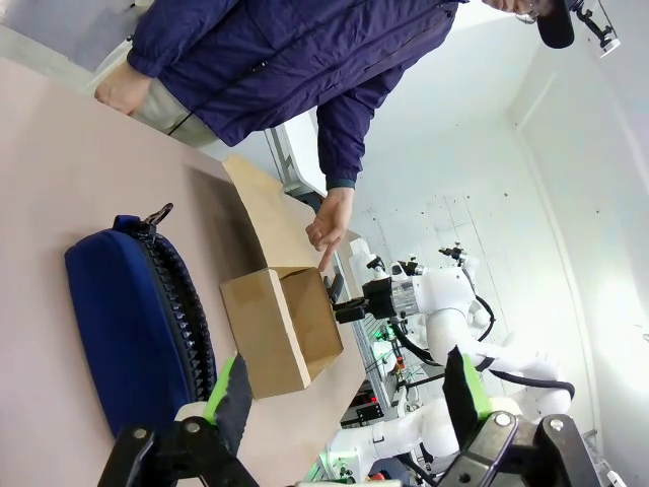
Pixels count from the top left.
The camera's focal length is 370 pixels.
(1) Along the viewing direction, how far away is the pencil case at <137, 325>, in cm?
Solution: 27.2
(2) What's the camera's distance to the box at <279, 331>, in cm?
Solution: 50.7
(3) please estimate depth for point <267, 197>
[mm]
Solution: 647
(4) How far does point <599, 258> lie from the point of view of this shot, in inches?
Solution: 96.6
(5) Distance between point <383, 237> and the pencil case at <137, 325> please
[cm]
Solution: 342.8
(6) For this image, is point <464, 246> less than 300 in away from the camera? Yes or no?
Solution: yes
